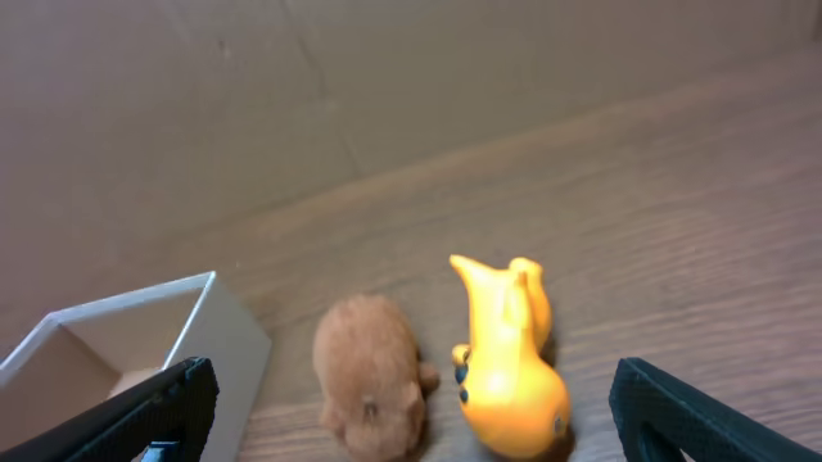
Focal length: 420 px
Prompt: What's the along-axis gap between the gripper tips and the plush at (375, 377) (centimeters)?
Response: 12.8 cm

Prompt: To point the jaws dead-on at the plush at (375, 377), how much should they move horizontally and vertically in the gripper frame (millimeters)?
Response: left 21 mm, down 123 mm

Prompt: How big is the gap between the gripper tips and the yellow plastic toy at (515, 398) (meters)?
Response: 0.165 m

